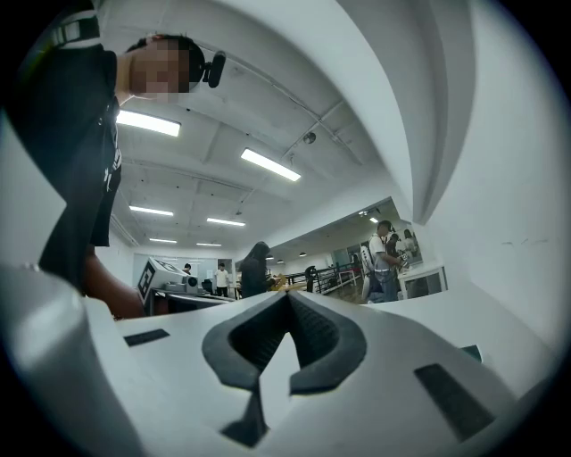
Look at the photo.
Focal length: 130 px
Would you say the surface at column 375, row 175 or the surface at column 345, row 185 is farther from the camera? the surface at column 345, row 185
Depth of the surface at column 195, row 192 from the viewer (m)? approximately 3.43 metres
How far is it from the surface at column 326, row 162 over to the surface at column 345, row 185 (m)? approximately 0.74 metres
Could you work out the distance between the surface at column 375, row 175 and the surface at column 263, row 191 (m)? approximately 2.88 metres
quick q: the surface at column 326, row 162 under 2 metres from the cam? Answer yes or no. no
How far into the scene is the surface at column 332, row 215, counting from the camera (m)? approximately 3.24 metres
